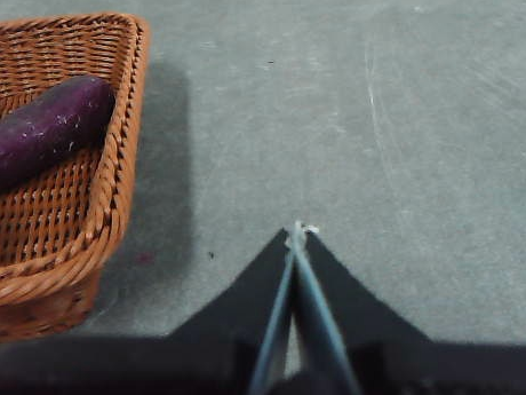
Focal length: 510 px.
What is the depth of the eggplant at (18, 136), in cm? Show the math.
Real size ≈ 4.1 cm
Endpoints: (7, 114), (38, 173)
Size in the image = √((38 - 7)² + (173 - 114)²) = 67 px
Depth = focal length · real size / size in the image = 510 · 4.1 / 67 = 31.2 cm
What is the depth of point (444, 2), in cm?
62.4
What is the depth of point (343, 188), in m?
0.336
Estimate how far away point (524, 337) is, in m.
0.245
